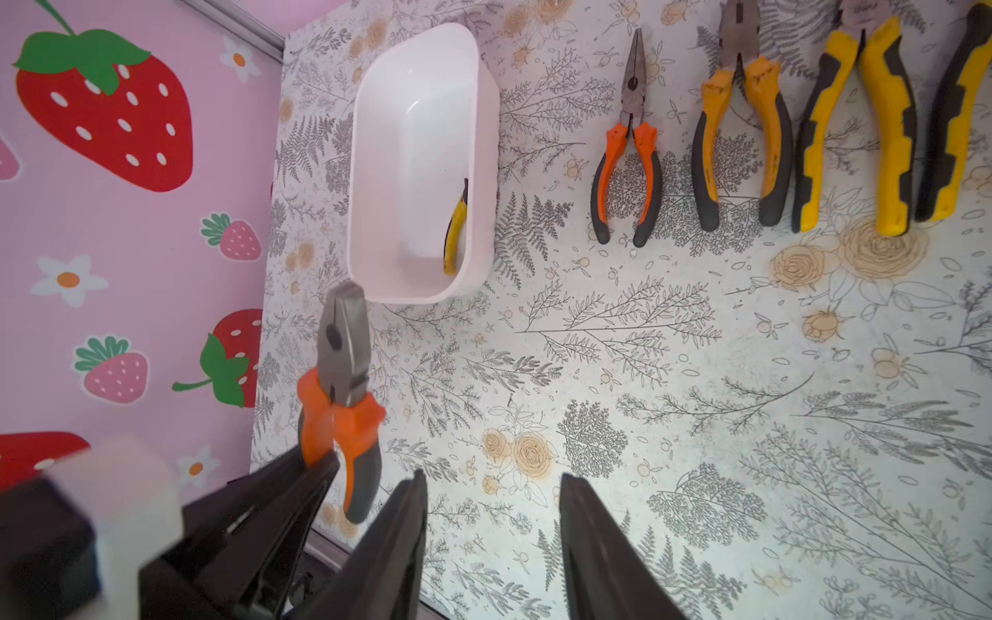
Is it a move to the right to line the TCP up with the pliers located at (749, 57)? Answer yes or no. yes
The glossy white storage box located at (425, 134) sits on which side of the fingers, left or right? left
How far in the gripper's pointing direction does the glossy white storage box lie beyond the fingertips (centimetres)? 39.6
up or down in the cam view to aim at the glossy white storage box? up
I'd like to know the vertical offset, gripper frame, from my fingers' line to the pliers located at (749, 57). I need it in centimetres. up: 12.4
